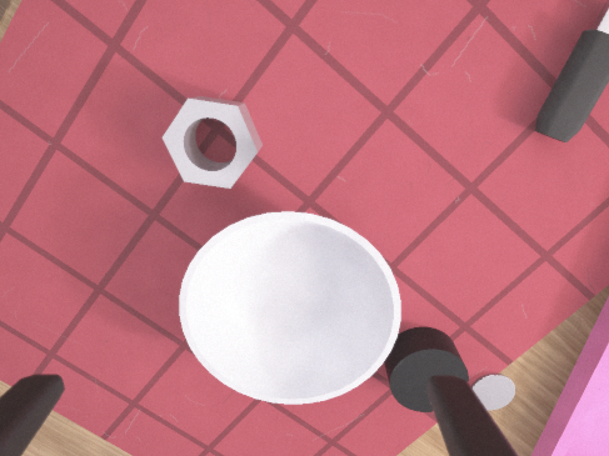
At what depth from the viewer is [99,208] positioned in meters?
0.190

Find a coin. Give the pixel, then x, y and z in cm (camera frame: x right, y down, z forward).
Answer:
[494, 390], at (9.9, 8.4, 21.7)

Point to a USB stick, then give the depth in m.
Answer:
(585, 74), 0.156 m

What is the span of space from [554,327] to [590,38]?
131 millimetres

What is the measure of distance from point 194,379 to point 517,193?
18.3 centimetres

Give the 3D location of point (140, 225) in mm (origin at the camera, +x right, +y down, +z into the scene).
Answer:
(-75, -1, 193)

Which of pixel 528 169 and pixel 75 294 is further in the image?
pixel 75 294

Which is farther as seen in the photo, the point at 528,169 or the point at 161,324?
the point at 161,324

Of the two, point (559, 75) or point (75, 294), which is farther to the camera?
point (75, 294)

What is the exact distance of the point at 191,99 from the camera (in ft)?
0.513

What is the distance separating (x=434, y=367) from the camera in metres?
0.194

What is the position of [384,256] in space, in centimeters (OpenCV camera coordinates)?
(3.7, 1.3, 19.5)

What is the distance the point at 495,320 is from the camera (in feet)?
0.672

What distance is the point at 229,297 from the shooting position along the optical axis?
195 mm

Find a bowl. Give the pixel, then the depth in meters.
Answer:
(290,307), 0.201 meters

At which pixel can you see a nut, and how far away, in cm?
(189,148), 16.9 cm

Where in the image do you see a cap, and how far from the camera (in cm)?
(419,364), 19.3 cm

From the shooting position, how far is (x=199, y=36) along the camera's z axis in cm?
16.5

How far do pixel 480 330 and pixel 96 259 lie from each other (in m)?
0.189

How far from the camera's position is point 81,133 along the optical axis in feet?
0.586

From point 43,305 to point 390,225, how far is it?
0.174m

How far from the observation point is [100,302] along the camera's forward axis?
20.7 centimetres
